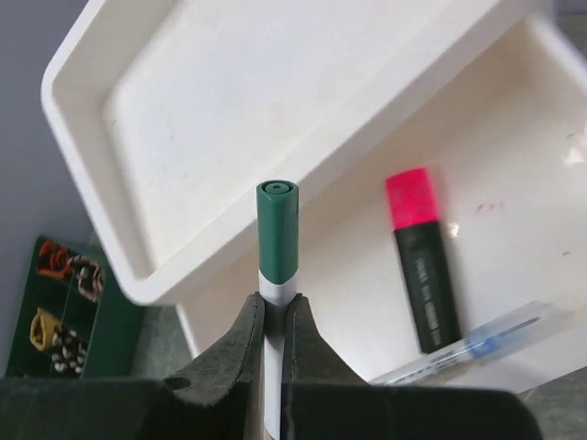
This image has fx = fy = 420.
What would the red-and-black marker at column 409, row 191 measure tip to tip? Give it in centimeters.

10.1 cm

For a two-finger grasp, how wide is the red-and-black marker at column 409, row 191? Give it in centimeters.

2.5 cm

